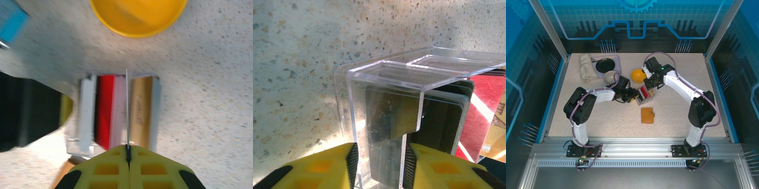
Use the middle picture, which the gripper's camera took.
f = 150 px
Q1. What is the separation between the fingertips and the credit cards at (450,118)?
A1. About 1.7 in.

